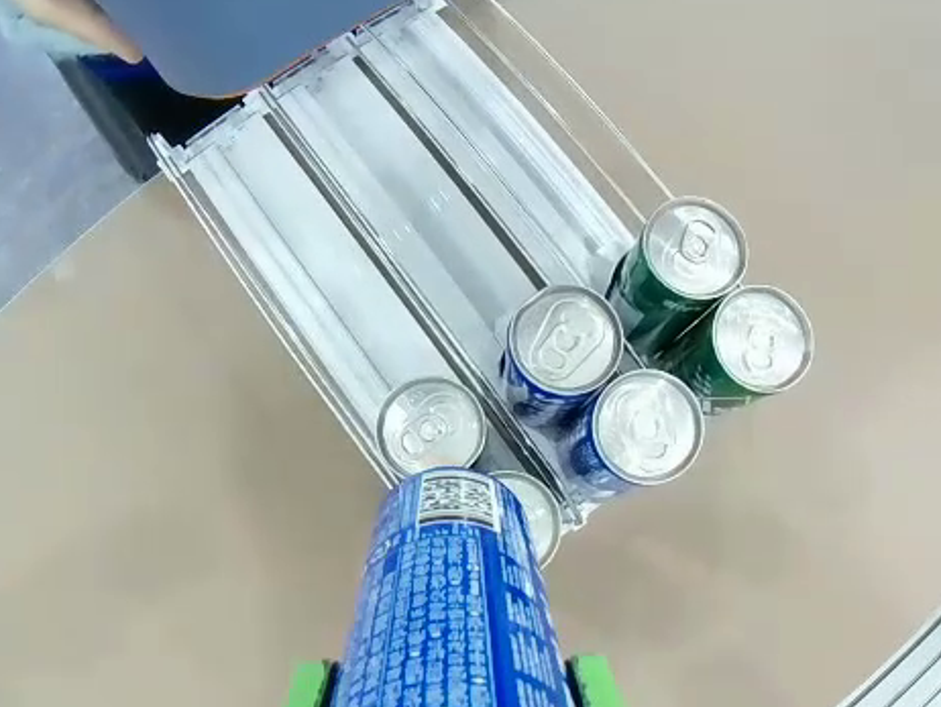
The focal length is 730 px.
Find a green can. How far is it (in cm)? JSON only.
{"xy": [685, 261], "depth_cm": 32.5}
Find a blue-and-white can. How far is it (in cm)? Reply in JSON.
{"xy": [563, 337], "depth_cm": 32.5}
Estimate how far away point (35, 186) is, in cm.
142.0
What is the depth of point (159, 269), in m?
0.48
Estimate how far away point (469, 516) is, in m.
0.18
